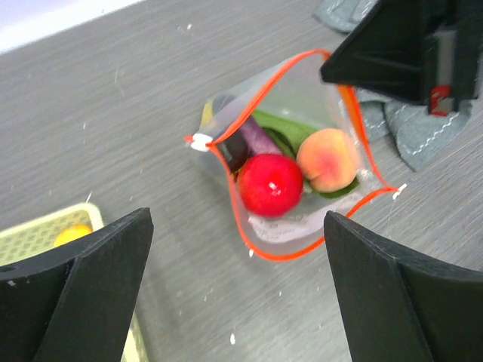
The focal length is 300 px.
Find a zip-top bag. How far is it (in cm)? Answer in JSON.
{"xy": [281, 137], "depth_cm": 38.8}
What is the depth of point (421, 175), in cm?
44.5
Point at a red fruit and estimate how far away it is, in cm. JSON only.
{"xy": [270, 179], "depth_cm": 32.6}
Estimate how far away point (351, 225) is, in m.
0.119
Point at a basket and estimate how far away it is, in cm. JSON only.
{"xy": [26, 240], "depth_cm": 34.0}
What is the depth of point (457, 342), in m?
0.062
